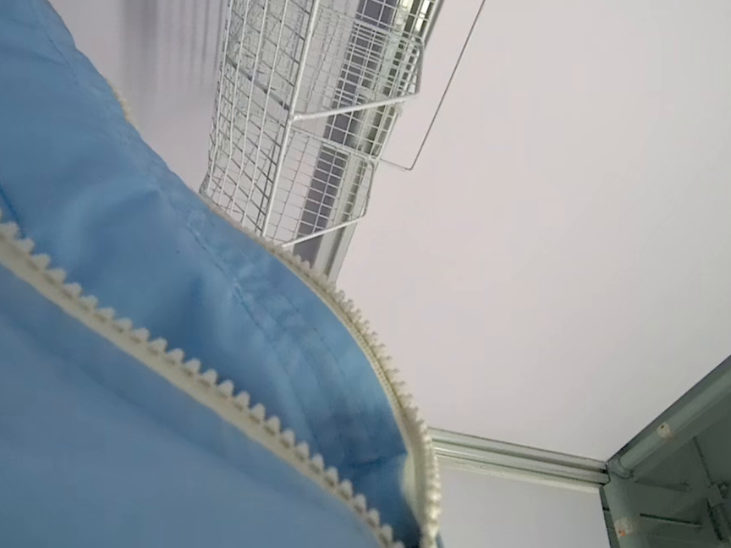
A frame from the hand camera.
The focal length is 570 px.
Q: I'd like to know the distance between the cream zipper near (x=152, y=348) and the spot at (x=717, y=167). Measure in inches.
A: ~23.4 inches
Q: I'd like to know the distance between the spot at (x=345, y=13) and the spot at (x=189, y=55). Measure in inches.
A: ~5.7 inches
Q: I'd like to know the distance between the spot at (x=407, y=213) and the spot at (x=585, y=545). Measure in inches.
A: ~23.4 inches
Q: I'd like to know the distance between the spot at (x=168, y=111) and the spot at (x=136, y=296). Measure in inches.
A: ~19.0 inches
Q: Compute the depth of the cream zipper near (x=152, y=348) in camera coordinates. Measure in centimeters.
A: It's roughly 8.7 centimeters from the lens.
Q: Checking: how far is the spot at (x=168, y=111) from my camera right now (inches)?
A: Around 21.0 inches.
